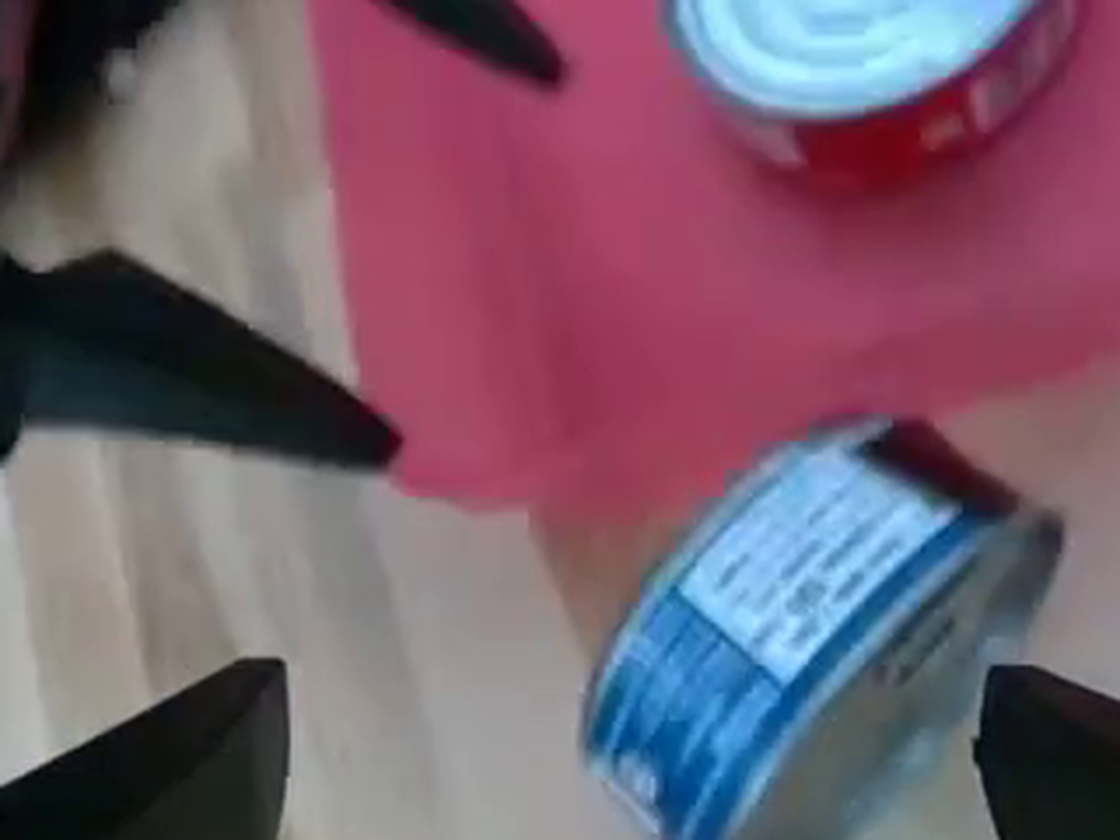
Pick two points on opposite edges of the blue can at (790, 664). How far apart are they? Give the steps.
Actual span ≈ 7.0 cm
Edges: (643, 820), (975, 470)
Span in the image = √((975 - 643)² + (820 - 470)²) = 482 px
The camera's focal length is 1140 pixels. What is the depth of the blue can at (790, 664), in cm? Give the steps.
Depth = focal length · actual span / span in the image = 1140 · 7.0 / 482 = 16.6 cm
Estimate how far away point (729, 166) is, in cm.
26.3
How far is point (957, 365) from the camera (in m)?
0.228
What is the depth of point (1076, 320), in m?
0.218
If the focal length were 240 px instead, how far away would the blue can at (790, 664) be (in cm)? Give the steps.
Depth = focal length · actual span / span in the image = 240 · 7.0 / 482 = 3.5 cm
